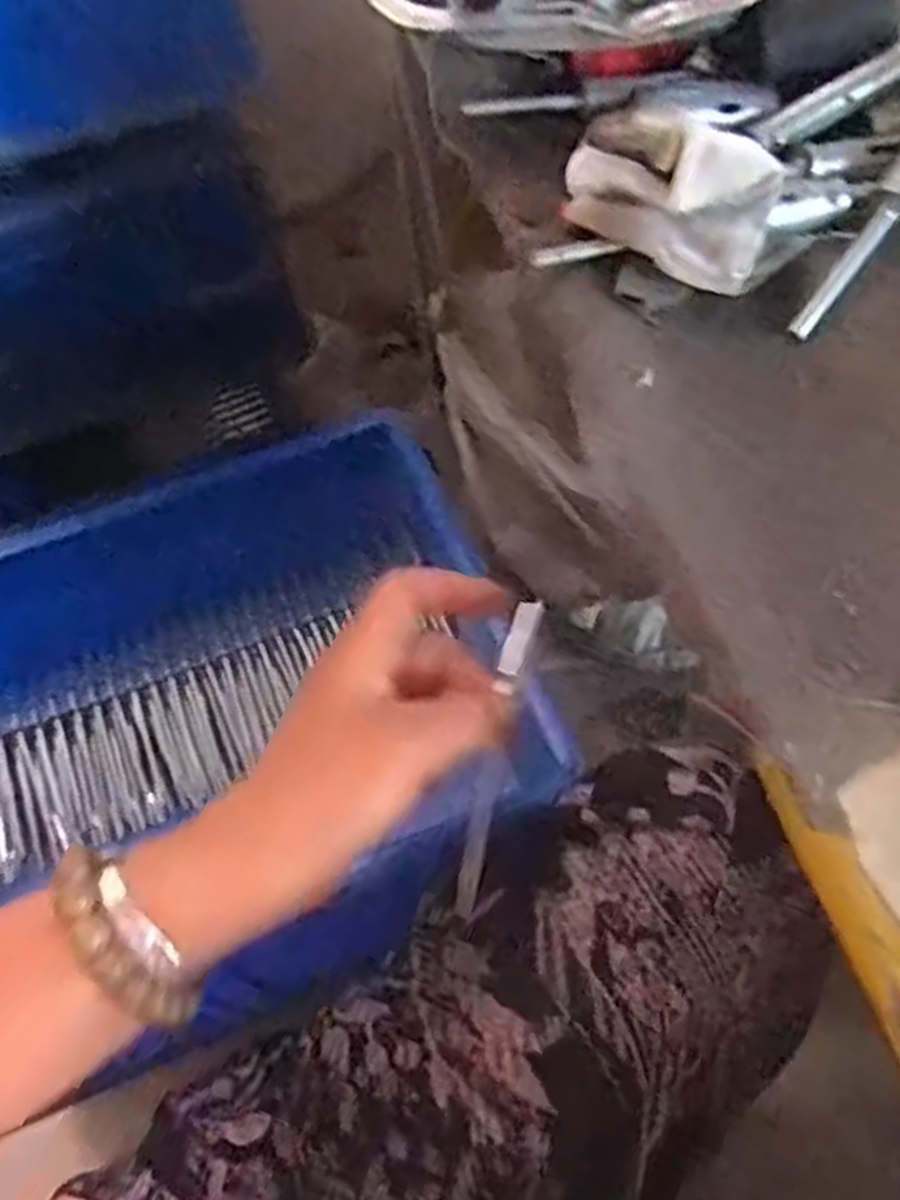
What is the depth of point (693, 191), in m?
0.360
